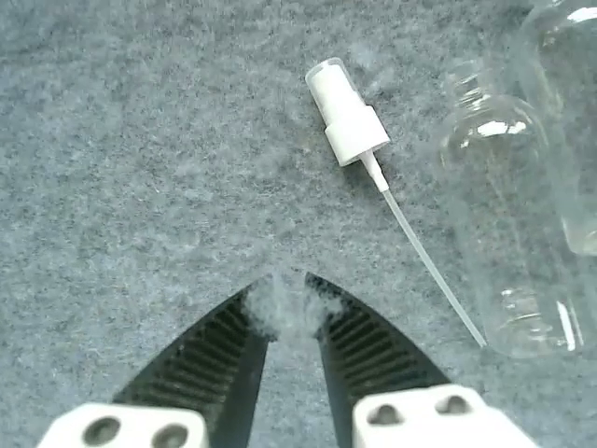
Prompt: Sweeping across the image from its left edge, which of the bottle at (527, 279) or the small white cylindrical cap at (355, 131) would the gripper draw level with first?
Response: The small white cylindrical cap.

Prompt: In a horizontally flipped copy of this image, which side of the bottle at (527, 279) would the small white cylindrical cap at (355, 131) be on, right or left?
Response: Right.

